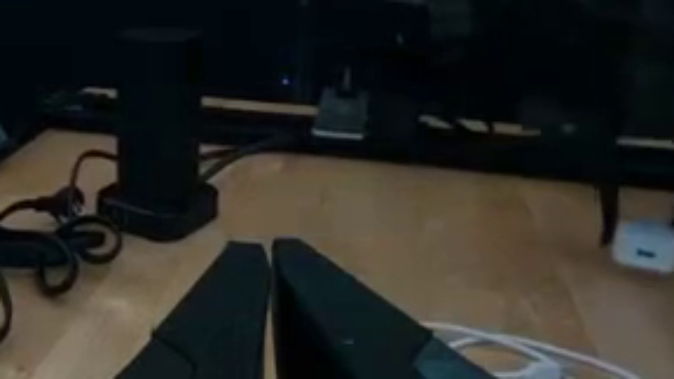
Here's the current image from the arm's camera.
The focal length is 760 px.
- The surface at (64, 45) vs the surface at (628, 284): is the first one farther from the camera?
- yes
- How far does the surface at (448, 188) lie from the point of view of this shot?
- Approximately 71.8cm.
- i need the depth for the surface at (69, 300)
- About 46.1cm from the camera.
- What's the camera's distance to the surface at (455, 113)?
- Roughly 82.9cm from the viewpoint.
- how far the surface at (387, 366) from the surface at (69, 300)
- Around 43.0cm, point to point.
